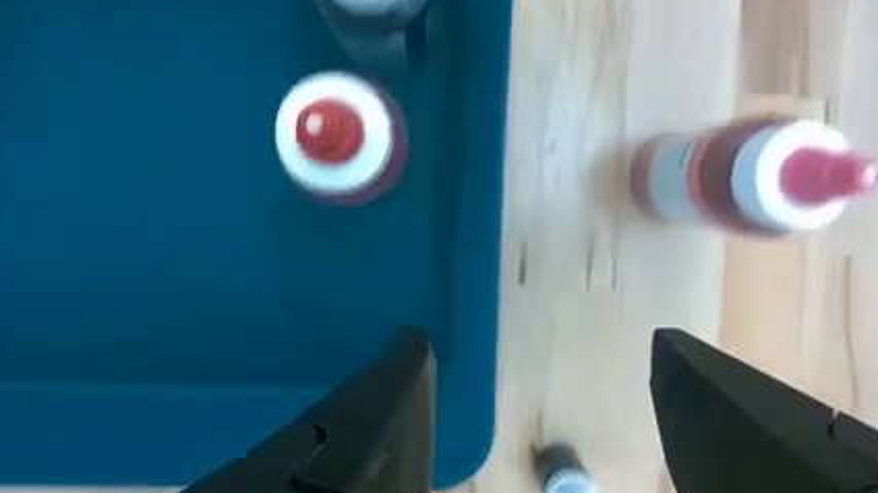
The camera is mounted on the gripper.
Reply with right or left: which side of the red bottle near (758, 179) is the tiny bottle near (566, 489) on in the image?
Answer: Left
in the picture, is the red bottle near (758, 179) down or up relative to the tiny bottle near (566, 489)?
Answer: Up
